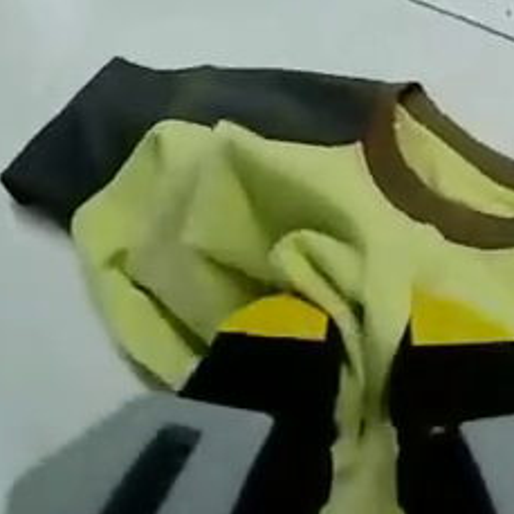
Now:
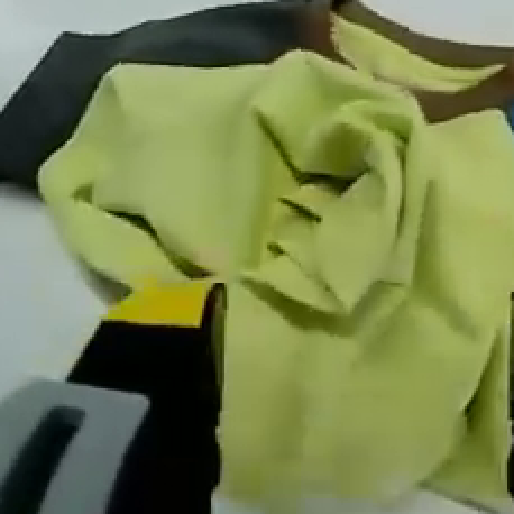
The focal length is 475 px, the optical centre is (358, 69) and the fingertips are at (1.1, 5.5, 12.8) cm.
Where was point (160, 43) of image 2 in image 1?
[216, 96]
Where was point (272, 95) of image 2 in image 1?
[326, 189]
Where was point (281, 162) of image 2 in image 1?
[323, 267]
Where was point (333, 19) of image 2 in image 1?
[398, 112]
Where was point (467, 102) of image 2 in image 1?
out of view
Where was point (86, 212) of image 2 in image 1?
[116, 280]
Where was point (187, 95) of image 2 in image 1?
[237, 168]
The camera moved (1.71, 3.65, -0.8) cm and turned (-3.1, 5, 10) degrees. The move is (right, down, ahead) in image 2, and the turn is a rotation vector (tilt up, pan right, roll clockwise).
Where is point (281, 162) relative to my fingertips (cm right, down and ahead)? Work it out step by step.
In image 1: (323, 267)
Lens distortion: too large to triangulate
Depth: about 17.4 cm
Right of the camera = (x - centre x) * depth / focal length = (281 - 358) * 17.4 / 475 = -2.8 cm
Down from the camera = (y - centre y) * depth / focal length = (162 - 69) * 17.4 / 475 = 3.4 cm
From the fingertips = (right, down, depth) - fingertips = (-2.8, 3.4, 17.4) - (1.1, 5.5, 12.8) = (-3.9, -2.1, 4.6) cm
Between the fingers? no
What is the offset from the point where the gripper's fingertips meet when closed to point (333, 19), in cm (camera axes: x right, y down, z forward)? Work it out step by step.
In image 1: (398, 112)
Lens distortion: small
Without the rotation = (398, 112) rotated by (3.1, -5, -10) degrees = (361, 82)
Parallax in y = 82 - 19 = 63 px
Pixels from centre = 82 - 69 = 13 px
Depth = (focal length * move down - pixels from centre * move ahead) / parallax = (475 * 3.65 - 13 * (-0.8)) / 63 = (1733.75 - (-10.4)) / 63 = 1744.15 / 63 = 27.7 cm
Right of the camera = (x - centre x) * depth / focal length = (333 - 358) * 27.7 / 475 = -1.5 cm
Down from the camera = (y - centre y) * depth / focal length = (19 - 69) * 27.7 / 475 = -2.9 cm
From the fingertips = (right, down, depth) - fingertips = (-1.5, -2.9, 27.7) - (1.1, 5.5, 12.8) = (-2.6, -8.4, 14.9) cm
Between the fingers? no
